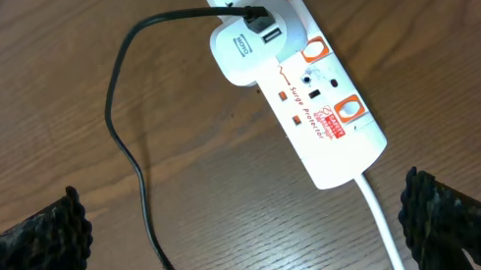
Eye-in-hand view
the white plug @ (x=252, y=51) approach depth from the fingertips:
14.9 cm.
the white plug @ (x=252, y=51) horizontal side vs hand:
Right.
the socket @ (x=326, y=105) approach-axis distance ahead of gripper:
15.2 cm.
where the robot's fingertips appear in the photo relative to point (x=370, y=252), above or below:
Above.
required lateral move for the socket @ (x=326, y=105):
Right.
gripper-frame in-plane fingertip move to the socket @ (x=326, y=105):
Right by 7.0 cm and down by 3.6 cm.
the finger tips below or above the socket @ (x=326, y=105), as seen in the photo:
Below.
